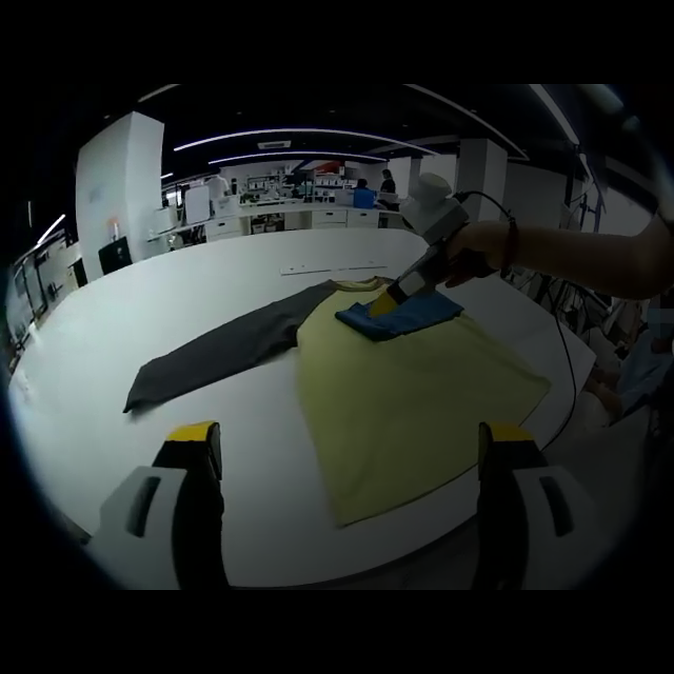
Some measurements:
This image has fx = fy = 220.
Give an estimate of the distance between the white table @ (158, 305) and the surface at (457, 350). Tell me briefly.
Estimated: 25 inches.

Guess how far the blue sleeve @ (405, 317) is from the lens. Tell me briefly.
Its depth is about 15 inches.

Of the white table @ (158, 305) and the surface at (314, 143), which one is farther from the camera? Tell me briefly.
The farther one is the surface at (314, 143).

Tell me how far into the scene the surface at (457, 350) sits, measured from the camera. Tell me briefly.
Close to 13 inches.

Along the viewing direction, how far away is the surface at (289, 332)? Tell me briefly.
Depth: 13 inches.

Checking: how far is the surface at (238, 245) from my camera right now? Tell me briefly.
I'd say 31 inches.

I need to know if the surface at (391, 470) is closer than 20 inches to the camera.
Yes

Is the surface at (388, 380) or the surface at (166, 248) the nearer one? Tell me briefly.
Looks like the surface at (388, 380).

